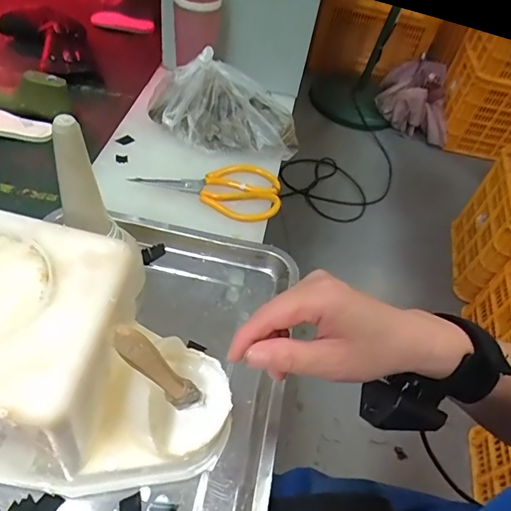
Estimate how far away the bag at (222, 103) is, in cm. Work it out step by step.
Endpoints: (170, 72), (286, 160)
Actual size ≈ 20.0 cm
Size in the image = √((286 - 170)² + (160 - 72)²) = 146 px
Focal length ≈ 450 px
Depth = focal length · actual size / size in the image = 450 · 20.0 / 146 = 61.6 cm
